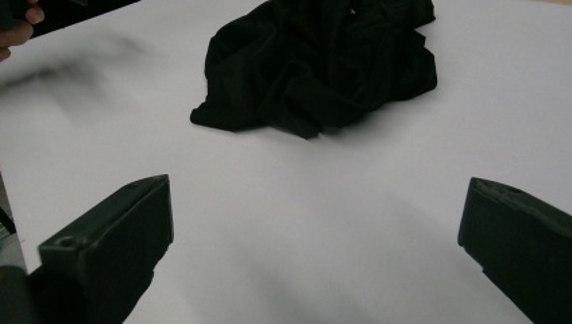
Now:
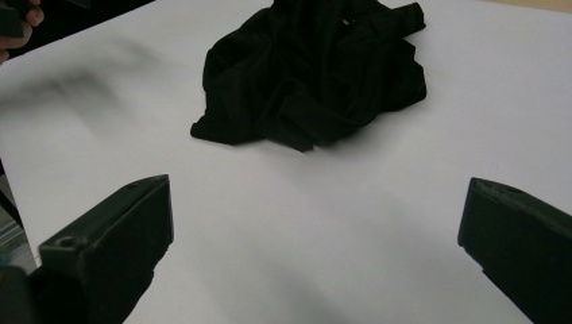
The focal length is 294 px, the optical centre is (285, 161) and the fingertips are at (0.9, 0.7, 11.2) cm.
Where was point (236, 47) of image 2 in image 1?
[240, 34]
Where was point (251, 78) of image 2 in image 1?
[254, 63]
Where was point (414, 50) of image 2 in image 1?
[425, 41]
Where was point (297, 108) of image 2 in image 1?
[303, 90]
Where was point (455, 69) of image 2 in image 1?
[467, 60]
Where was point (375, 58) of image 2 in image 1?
[385, 43]
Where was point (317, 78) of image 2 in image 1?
[324, 63]
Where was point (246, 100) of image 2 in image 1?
[248, 85]
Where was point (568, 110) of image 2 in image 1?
out of view
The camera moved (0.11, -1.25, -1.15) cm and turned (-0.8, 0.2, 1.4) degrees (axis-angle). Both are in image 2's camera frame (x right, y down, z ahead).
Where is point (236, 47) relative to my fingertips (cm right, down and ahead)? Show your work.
Match in image 1: (240, 34)
Lens distortion: small
With the camera's turn undone = (240, 34) rotated by (0.8, -0.2, -1.4) degrees = (236, 30)
Shift in y = 30 - 47 = -17 px
Pixels from centre = 30 - 161 = -131 px
Depth = (focal length * move down - pixels from centre * move ahead) / shift = (294 * (-1.25) - (-131) * (-1.15)) / (-17) = (-367.5 - 150.65) / (-17) = -518.15 / (-17) = 30.5 cm
Right of the camera = (x - centre x) * depth / focal length = (236 - 285) * 30.5 / 294 = -5.1 cm
Down from the camera = (y - centre y) * depth / focal length = (47 - 161) * 30.5 / 294 = -11.8 cm
Offset = (right, down, depth) - fingertips = (-5.1, -11.8, 30.5) - (0.9, 0.7, 11.2) = (-6.0, -12.5, 19.3) cm
Would closing now pinch that exact spot? no
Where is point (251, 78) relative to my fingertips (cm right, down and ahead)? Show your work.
Match in image 1: (254, 63)
Lens distortion: small
With the camera's turn undone = (254, 63) rotated by (0.8, -0.2, -1.4) degrees = (250, 59)
Shift in y = 59 - 78 = -19 px
Pixels from centre = 59 - 161 = -102 px
Depth = (focal length * move down - pixels from centre * move ahead) / shift = (294 * (-1.25) - (-102) * (-1.15)) / (-19) = (-367.5 - 117.3) / (-19) = -484.8 / (-19) = 25.5 cm
Right of the camera = (x - centre x) * depth / focal length = (251 - 285) * 25.5 / 294 = -2.9 cm
Down from the camera = (y - centre y) * depth / focal length = (78 - 161) * 25.5 / 294 = -7.2 cm
Offset = (right, down, depth) - fingertips = (-2.9, -7.2, 25.5) - (0.9, 0.7, 11.2) = (-3.8, -7.9, 14.3) cm
Would closing now pinch that exact spot? no
